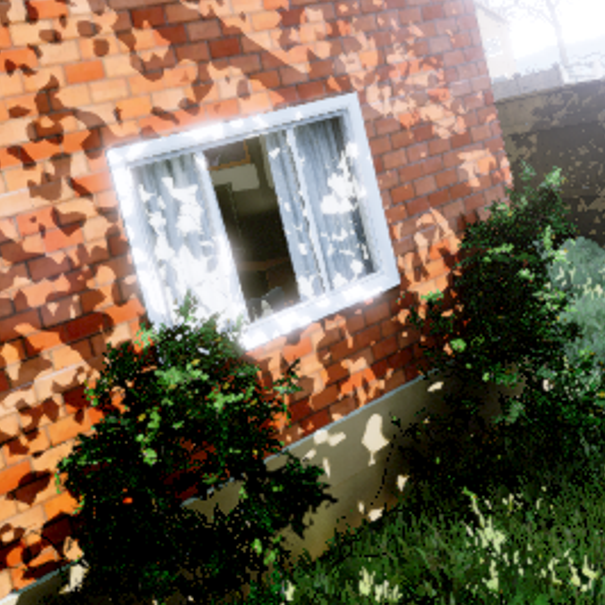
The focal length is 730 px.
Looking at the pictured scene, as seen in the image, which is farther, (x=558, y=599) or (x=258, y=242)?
(x=258, y=242)

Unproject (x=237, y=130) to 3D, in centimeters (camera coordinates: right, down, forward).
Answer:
(-41, -109, 450)

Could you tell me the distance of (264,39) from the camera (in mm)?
4638

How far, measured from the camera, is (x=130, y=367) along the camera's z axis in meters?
3.30

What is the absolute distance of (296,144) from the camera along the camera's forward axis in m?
5.03

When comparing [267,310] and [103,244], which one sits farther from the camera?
[267,310]

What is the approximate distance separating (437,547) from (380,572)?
38cm

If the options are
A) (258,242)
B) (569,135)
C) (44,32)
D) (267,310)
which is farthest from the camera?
(569,135)

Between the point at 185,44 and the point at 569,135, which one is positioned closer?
the point at 185,44

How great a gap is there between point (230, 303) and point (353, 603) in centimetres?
183

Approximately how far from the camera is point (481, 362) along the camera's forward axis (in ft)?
17.3

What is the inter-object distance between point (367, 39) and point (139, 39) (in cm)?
187

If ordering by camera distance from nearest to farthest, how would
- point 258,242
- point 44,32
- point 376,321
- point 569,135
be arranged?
1. point 44,32
2. point 376,321
3. point 258,242
4. point 569,135

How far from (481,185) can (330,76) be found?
1.69m

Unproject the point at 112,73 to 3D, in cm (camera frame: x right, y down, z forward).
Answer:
(-109, -132, 394)

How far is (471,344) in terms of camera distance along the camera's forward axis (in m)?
5.38

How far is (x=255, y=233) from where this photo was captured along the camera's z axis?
28.7ft

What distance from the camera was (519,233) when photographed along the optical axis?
509 centimetres

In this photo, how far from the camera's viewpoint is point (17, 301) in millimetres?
3661

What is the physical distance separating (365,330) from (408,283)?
540 mm

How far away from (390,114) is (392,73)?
1.01 feet

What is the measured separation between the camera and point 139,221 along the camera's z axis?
13.5ft

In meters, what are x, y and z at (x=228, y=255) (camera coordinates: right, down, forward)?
(-0.49, -0.32, 4.70)
